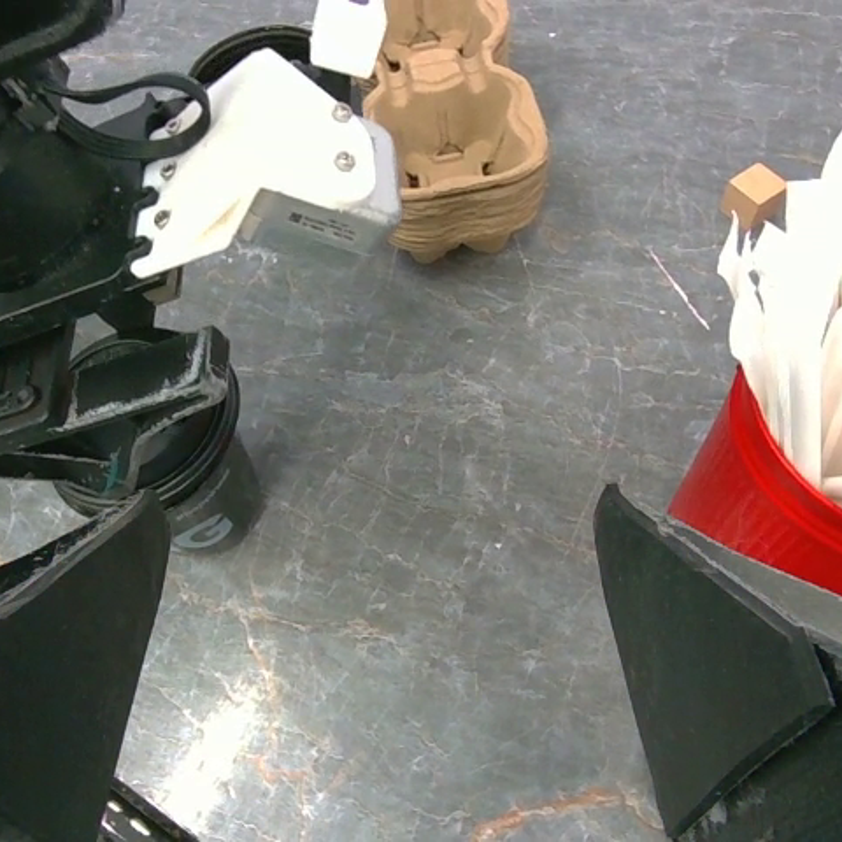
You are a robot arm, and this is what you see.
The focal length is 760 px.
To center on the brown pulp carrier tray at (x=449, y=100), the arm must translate right.
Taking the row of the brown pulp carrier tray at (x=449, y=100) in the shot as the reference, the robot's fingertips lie below it.
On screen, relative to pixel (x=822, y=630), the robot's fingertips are higher.
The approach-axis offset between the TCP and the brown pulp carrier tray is 35.6 cm.
